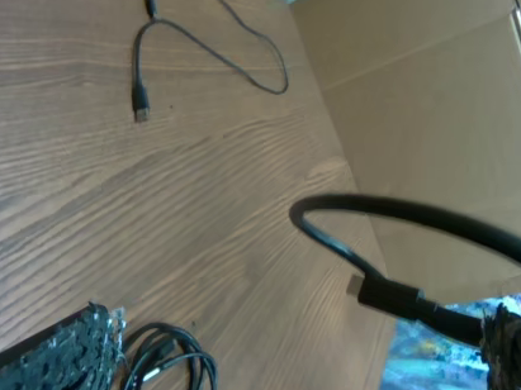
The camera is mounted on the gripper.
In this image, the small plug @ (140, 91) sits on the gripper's left.
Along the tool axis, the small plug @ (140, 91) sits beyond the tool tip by 360mm.
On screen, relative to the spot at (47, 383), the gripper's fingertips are higher.
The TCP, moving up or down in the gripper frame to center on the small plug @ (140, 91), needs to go 33mm down.
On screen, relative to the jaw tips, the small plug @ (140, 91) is higher.
